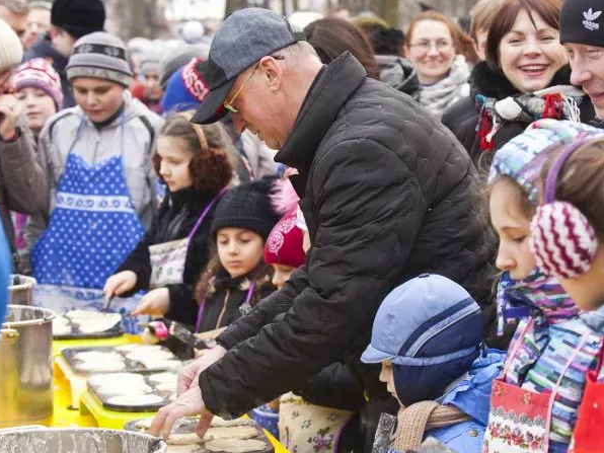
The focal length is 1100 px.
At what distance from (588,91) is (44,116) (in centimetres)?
427

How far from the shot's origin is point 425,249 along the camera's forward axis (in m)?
2.67

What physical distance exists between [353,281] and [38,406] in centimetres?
114

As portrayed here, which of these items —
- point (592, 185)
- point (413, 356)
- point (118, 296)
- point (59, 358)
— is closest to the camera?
point (592, 185)

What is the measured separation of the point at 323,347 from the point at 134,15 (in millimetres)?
23787

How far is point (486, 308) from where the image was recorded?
2.78 meters

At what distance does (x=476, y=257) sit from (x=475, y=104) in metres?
1.24

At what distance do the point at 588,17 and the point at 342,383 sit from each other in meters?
1.21

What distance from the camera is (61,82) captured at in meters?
7.23

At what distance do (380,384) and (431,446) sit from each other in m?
0.93

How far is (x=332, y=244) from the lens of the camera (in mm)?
2542

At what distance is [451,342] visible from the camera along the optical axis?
2.47 m

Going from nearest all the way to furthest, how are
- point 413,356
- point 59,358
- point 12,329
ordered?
point 413,356 → point 12,329 → point 59,358

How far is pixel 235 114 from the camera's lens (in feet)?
9.48

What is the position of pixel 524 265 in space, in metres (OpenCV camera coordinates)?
(0.41, 0.07, 2.00)

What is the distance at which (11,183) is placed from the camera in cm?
523

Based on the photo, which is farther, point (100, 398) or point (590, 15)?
point (100, 398)

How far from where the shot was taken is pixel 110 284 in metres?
4.39

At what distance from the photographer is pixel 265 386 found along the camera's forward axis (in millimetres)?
2608

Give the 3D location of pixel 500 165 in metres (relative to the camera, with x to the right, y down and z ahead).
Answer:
(0.36, -0.11, 1.99)

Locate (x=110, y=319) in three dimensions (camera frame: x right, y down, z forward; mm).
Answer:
(-750, 366, 4360)

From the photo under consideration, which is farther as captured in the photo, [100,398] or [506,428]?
[100,398]

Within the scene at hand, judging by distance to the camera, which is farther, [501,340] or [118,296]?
[118,296]
